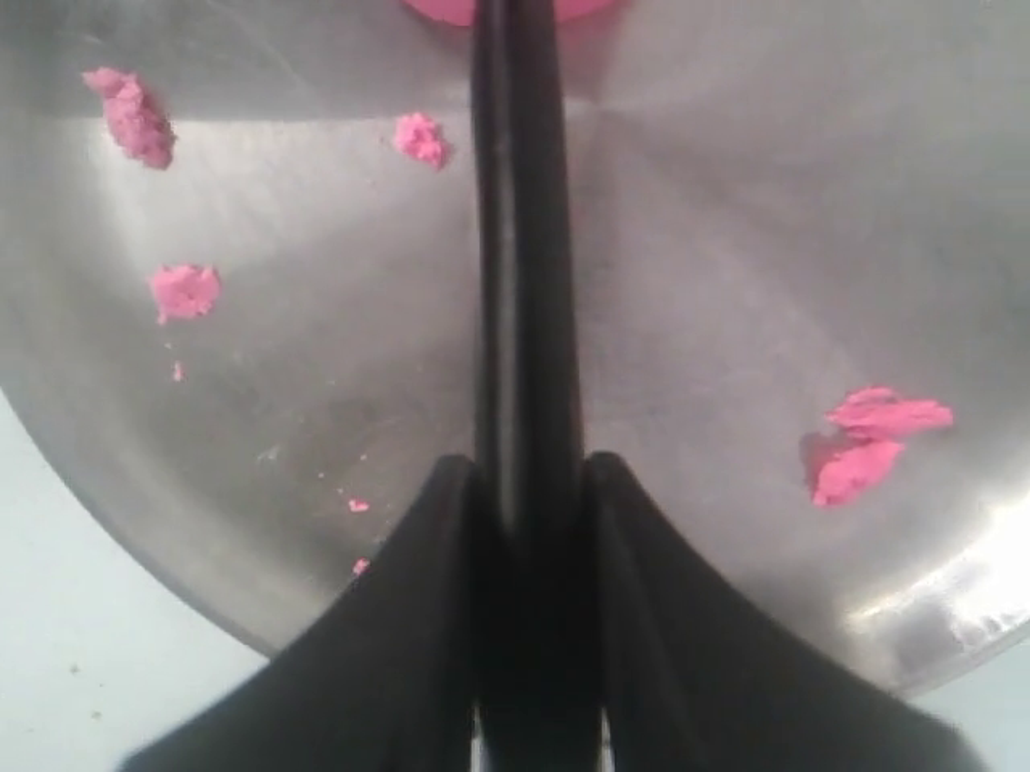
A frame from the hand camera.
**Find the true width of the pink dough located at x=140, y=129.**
Best guess: 1.1cm.

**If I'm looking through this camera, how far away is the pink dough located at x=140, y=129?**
16.1cm or so.

